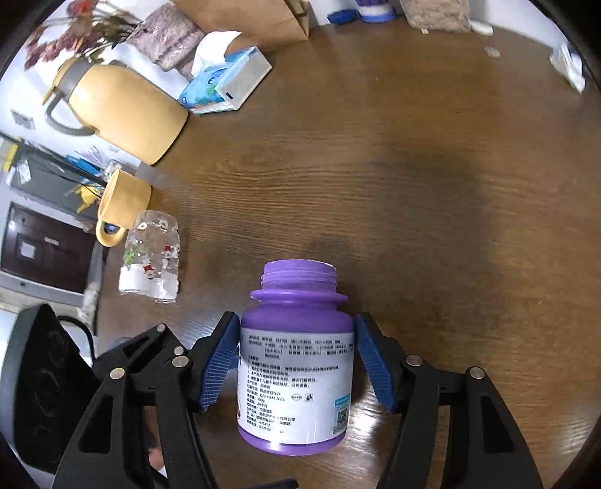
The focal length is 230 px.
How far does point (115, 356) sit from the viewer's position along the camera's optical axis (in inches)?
4.58

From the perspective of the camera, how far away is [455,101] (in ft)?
0.44

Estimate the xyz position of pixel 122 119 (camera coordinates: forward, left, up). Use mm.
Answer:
(256, 297, 231)

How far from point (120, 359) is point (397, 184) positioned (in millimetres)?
234

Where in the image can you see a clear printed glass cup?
(150,260)

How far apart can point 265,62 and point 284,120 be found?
5.91 inches

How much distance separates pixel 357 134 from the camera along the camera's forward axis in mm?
172

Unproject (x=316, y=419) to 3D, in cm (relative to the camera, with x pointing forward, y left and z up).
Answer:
(8.5, -0.9, -7.4)

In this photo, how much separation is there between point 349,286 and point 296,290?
0.05 meters

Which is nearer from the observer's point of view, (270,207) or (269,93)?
(270,207)

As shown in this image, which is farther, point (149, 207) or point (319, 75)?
point (149, 207)

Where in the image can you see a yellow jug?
(117, 109)

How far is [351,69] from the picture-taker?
196 millimetres

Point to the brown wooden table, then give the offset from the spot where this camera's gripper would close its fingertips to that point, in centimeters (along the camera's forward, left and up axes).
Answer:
(413, 169), offset (1.4, -8.3, 9.8)

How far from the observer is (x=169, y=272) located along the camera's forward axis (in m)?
0.22

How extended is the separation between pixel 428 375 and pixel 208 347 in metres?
0.09

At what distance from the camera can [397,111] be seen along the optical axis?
15.9cm

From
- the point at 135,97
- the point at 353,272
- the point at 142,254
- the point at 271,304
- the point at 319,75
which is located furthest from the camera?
the point at 135,97

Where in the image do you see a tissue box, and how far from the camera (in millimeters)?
(225, 83), 232 millimeters

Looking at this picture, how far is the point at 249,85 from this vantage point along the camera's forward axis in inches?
10.23

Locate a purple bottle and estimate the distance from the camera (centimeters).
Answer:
(297, 376), 9.0 centimeters

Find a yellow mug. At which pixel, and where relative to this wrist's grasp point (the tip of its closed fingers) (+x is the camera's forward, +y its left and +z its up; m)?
(124, 203), offset (0.168, 0.286, 0.122)

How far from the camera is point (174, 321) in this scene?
0.740 ft
